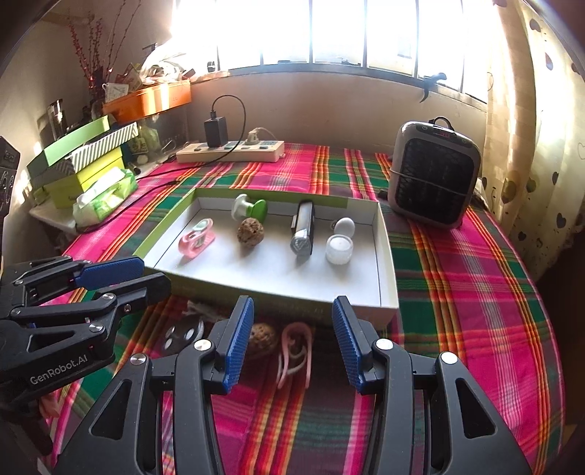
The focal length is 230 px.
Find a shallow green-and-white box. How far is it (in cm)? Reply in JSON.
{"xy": [289, 287], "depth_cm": 20.3}
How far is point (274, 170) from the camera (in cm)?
39.6
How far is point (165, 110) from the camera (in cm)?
45.5
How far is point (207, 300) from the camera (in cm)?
18.1
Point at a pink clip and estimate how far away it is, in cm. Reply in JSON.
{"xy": [192, 244], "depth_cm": 22.1}
